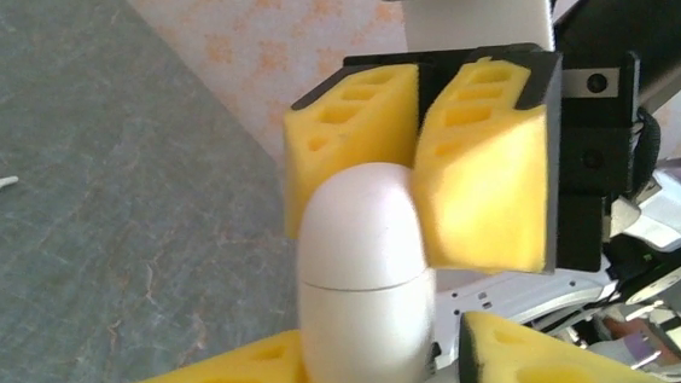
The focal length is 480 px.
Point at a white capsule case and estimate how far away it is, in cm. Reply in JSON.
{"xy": [366, 279], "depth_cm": 7.3}
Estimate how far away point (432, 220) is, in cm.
8.1
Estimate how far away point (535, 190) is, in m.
0.092
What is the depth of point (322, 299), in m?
0.074
